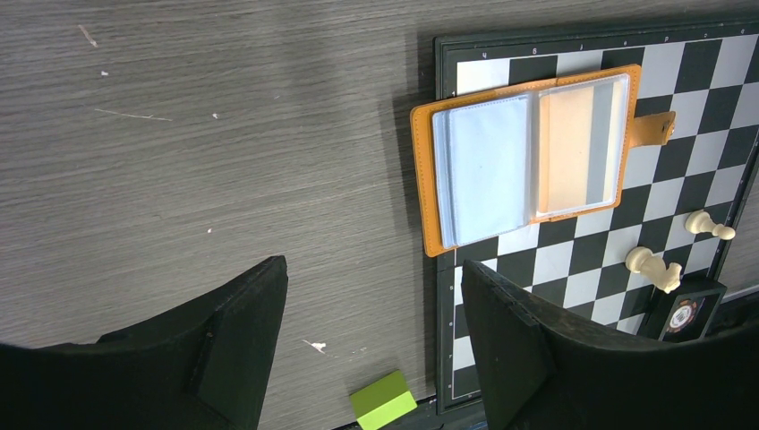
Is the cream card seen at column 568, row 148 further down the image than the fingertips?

no

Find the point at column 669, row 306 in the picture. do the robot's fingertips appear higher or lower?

higher

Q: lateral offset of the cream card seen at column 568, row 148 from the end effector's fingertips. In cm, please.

right by 13.2

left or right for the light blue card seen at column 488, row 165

right

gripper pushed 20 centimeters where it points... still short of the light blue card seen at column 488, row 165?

no

